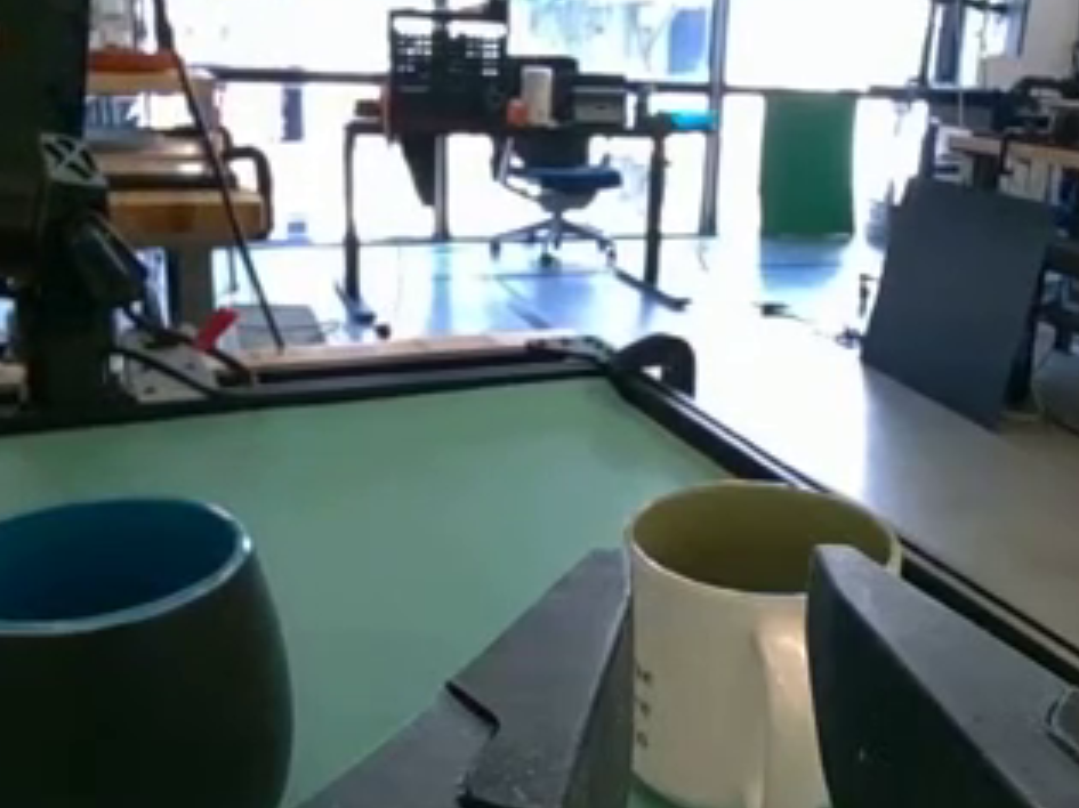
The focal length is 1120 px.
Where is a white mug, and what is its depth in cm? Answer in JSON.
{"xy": [724, 539], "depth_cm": 41.3}
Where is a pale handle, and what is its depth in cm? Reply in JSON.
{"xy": [786, 799], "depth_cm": 34.7}
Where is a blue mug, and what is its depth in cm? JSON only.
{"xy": [83, 693], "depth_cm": 25.3}
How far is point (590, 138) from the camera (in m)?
3.533
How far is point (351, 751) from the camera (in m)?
0.391
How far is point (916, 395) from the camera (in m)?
3.390
